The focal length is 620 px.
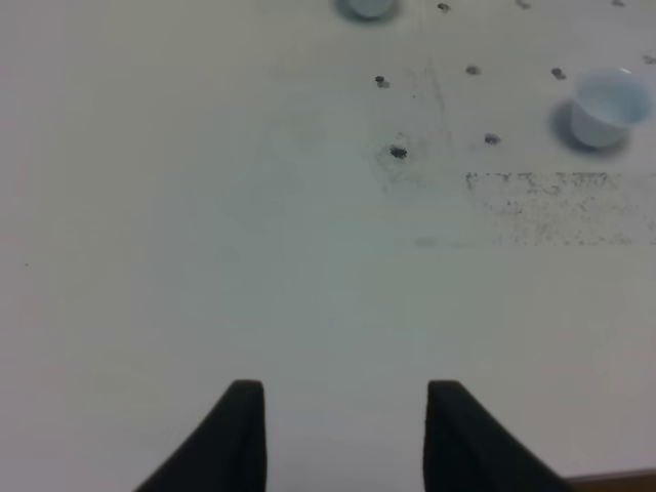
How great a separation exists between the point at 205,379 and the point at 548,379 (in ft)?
0.56

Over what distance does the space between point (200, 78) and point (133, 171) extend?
0.277ft

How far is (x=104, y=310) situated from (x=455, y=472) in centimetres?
26.4

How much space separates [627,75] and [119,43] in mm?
333

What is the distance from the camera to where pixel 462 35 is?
1.459 feet

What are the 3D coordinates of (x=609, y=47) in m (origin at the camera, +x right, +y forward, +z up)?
(0.195, 0.445, 0.143)

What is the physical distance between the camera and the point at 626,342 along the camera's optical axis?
327 mm

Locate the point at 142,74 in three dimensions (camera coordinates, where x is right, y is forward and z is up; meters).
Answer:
(-0.126, 0.413, 0.116)

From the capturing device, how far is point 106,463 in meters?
0.28

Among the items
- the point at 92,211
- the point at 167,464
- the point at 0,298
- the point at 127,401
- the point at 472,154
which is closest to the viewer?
the point at 167,464

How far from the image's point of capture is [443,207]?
367 mm

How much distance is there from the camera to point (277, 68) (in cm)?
42.1

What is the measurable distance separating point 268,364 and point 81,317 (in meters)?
0.10

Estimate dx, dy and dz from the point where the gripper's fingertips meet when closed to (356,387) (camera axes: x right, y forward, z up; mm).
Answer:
(8, 185, -38)

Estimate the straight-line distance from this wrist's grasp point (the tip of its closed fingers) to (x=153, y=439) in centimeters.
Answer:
19.8

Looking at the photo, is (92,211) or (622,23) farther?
(622,23)

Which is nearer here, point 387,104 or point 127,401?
point 127,401

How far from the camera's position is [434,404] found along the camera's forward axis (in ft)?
0.37

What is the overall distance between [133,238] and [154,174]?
0.04 metres

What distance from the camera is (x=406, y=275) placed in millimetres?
343

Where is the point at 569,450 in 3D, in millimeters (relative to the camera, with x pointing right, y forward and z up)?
(112, 298, -95)

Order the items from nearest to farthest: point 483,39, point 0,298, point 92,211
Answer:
point 0,298 → point 92,211 → point 483,39

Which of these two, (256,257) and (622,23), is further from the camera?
(622,23)

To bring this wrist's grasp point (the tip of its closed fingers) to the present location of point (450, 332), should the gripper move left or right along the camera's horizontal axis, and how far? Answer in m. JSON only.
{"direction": "right", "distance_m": 0.058}

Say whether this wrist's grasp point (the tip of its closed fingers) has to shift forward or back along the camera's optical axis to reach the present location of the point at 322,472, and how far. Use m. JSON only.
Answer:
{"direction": "forward", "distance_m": 0.164}

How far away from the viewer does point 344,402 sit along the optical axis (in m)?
0.30

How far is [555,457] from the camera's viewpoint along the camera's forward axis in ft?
0.97
